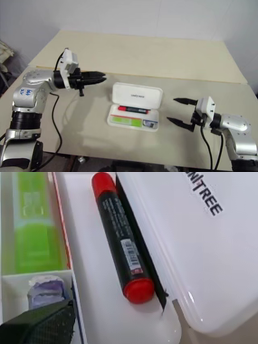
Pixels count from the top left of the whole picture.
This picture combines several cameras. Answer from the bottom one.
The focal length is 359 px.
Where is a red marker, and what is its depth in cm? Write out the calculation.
Pixel: (121, 237)
Edge pixels: (108, 241), (132, 234)
Span in the image = √((132 − 108)² + (241 − 234)²) = 25 px
Real span ≈ 1.5 cm
Distance from the camera = focal length × real span / span in the image = 359 × 1.5 / 25 = 21.5 cm
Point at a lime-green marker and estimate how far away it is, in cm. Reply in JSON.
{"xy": [33, 218], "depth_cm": 21.3}
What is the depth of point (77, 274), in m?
0.208
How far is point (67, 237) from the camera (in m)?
0.208
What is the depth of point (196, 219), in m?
0.199
